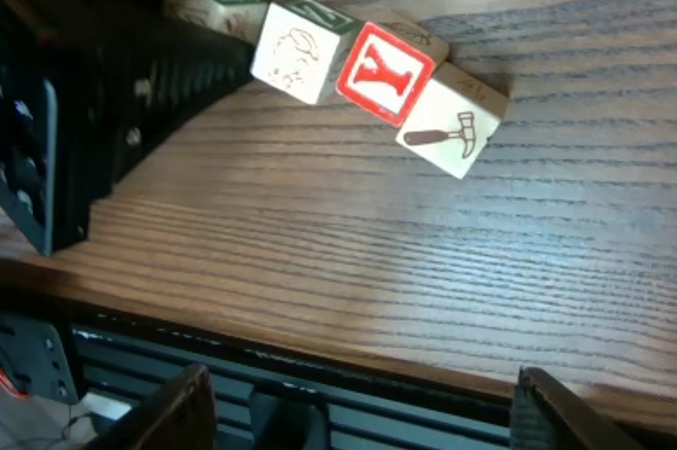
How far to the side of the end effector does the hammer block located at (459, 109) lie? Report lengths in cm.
3.5 right
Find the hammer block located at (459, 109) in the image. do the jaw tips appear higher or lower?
lower
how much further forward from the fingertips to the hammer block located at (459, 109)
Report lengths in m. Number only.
0.126
